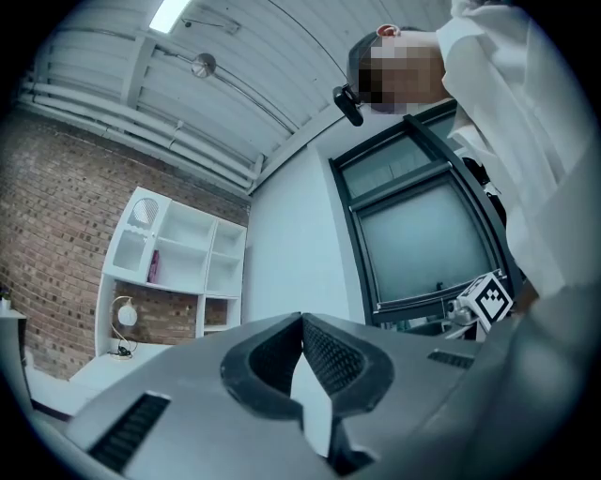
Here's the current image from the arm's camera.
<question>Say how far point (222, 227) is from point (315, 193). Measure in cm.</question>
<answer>92.9cm</answer>
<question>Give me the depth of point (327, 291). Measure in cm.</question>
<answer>78.6cm</answer>
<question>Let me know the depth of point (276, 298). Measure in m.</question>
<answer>1.056m</answer>
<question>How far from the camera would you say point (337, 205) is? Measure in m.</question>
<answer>1.057m</answer>
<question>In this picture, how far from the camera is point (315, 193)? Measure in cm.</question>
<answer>107.6cm</answer>
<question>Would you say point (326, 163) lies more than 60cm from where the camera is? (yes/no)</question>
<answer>yes</answer>
